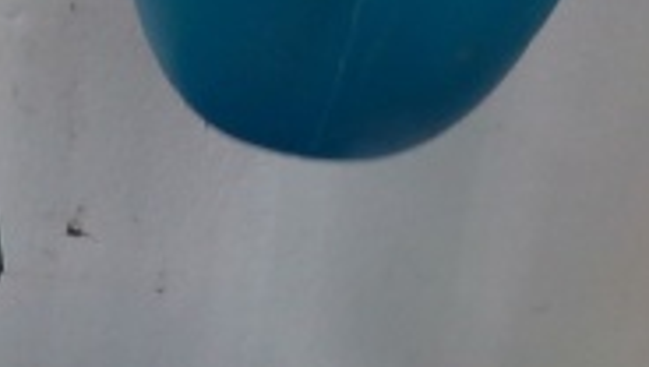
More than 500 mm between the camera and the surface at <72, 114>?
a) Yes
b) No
b
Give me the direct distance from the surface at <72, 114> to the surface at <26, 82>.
22 mm
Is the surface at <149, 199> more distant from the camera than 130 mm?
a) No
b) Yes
b
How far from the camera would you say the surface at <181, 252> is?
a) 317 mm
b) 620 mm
a
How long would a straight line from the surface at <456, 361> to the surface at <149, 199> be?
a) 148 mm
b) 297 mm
a
